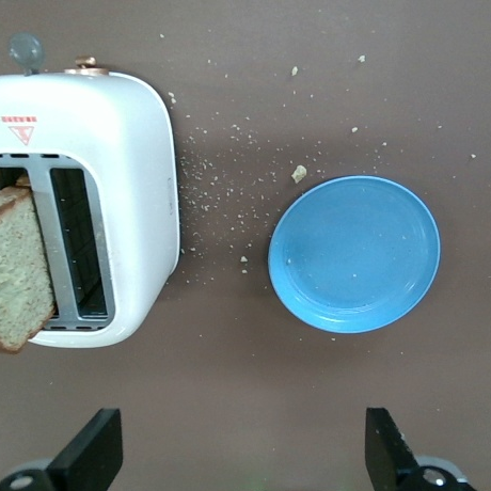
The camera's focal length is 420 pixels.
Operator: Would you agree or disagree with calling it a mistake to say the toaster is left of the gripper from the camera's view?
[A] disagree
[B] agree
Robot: [A] disagree
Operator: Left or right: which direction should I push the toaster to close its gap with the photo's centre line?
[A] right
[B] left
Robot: [A] right
